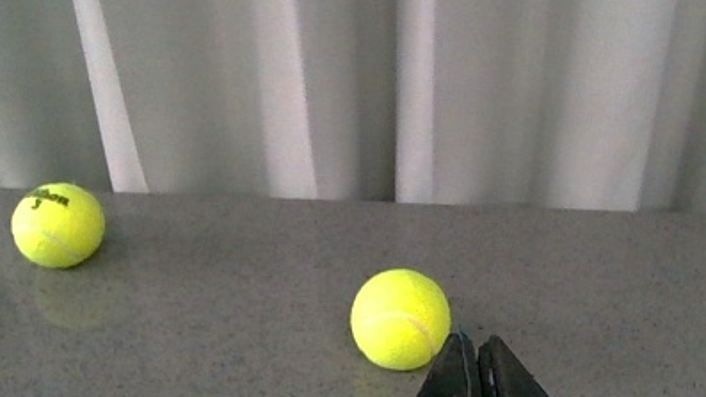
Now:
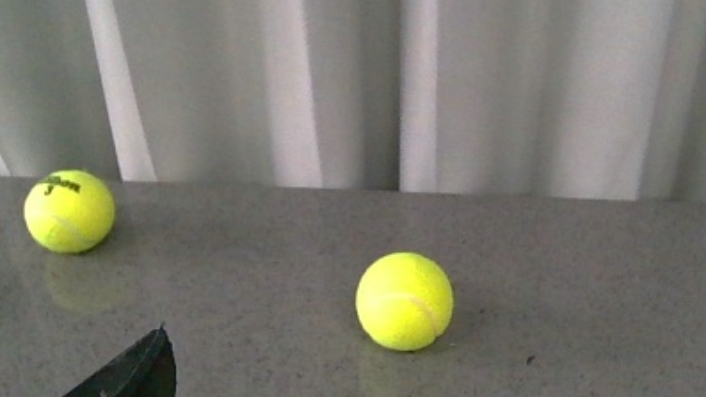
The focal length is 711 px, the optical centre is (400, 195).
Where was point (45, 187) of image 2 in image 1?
[33, 201]
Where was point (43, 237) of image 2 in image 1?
[31, 252]
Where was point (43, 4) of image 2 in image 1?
[32, 12]
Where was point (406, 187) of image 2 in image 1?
[402, 198]
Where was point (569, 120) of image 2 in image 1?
[569, 129]
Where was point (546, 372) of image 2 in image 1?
[546, 392]
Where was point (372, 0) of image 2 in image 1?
[367, 8]
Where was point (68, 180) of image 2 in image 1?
[56, 194]
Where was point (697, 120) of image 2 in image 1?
[698, 129]
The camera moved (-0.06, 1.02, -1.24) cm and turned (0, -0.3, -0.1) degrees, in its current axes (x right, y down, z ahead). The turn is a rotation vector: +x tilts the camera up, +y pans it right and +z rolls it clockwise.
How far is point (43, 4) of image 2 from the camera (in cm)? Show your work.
Same point in image 1: (32, 12)
Lens distortion: small
Corrected for the turn = (32, 12) rotated by (0, 0.3, 0.1) degrees = (37, 12)
Parallax in y = 12 - 4 = 8 px, too small to triangulate
Depth by eye ~ 66.4 cm
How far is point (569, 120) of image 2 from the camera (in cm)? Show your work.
Same point in image 1: (569, 129)
Lens distortion: small
Corrected for the turn = (569, 129) rotated by (0, 0.3, 0.1) degrees = (573, 129)
Parallax in y = 129 - 120 = 9 px, too small to triangulate
Depth by eye ~ 67.8 cm
